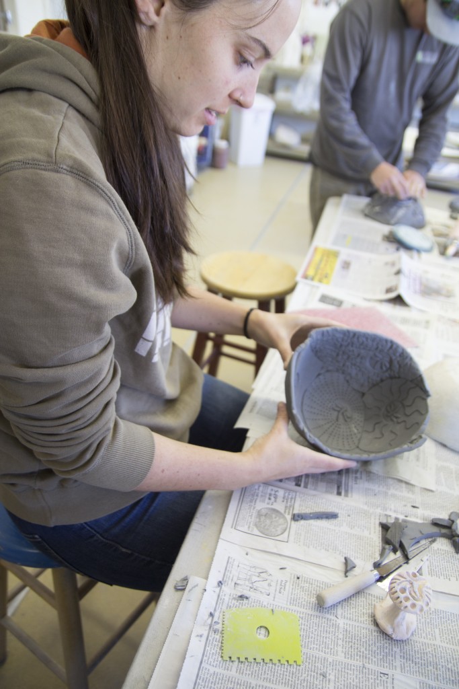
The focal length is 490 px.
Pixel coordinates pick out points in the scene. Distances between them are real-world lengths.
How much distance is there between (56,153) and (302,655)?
63 centimetres

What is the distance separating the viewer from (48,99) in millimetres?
577

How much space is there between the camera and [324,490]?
0.80 metres

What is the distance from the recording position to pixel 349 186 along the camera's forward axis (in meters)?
2.11

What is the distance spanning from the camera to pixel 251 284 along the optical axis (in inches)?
65.1

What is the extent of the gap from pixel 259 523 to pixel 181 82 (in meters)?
0.64

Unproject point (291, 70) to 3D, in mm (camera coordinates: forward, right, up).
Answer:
(4375, 549, 2427)

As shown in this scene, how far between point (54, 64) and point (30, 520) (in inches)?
25.3

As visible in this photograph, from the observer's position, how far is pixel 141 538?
84cm

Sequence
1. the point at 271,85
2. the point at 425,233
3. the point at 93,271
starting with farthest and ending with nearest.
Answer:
the point at 271,85
the point at 425,233
the point at 93,271

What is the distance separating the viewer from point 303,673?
0.56 meters

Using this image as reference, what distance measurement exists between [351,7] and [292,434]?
1.75 m

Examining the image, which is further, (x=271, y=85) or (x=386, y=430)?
(x=271, y=85)

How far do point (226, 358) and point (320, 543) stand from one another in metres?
1.69

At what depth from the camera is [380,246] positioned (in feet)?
5.43

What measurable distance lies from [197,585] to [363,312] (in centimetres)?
84

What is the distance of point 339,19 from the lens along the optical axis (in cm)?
189

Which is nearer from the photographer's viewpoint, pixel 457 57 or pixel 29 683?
pixel 29 683

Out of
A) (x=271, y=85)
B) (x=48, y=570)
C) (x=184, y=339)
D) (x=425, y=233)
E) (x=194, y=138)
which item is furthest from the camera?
(x=271, y=85)

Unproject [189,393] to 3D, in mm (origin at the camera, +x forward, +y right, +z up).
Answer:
(970, -78, -96)

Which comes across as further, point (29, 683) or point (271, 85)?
point (271, 85)

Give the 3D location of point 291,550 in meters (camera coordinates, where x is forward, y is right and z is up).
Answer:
(0.70, 0.09, -0.29)

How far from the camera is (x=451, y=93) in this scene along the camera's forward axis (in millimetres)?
2029
